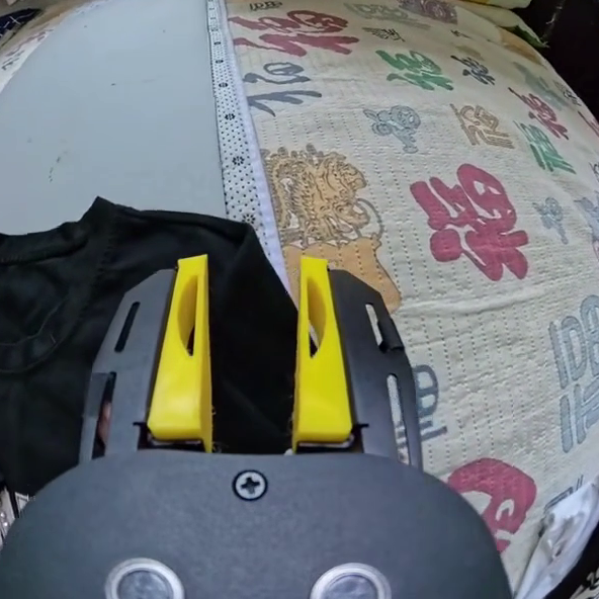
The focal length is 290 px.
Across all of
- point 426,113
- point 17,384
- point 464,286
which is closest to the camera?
point 17,384

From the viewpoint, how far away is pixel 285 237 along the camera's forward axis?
259 mm

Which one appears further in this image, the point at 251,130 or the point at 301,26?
the point at 301,26

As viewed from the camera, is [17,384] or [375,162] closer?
[17,384]

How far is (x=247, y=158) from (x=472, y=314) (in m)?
0.28

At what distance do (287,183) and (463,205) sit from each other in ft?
0.67

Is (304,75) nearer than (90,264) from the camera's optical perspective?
No

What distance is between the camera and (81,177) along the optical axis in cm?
24.3

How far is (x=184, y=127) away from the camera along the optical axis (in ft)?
0.91

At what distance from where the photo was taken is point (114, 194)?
0.24m

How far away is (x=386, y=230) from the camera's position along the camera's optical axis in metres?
0.27

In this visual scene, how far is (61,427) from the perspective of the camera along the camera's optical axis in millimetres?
169

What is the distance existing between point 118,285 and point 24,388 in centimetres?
13.7

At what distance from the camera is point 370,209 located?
0.907ft

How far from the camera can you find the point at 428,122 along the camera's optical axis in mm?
326

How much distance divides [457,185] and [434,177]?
0.03 meters

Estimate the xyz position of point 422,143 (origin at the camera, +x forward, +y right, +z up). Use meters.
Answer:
(0.312, 0.162, 0.188)

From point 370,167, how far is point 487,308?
0.19m

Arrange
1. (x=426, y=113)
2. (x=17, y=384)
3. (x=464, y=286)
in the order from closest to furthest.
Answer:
(x=17, y=384) → (x=464, y=286) → (x=426, y=113)

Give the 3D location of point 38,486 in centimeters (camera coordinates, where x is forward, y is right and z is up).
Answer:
(15.1, -21.5, -17.7)

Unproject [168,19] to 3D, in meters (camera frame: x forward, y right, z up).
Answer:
(0.379, -0.256, 0.603)

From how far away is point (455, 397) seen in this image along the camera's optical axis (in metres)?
0.23

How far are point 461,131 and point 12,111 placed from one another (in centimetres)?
78.0
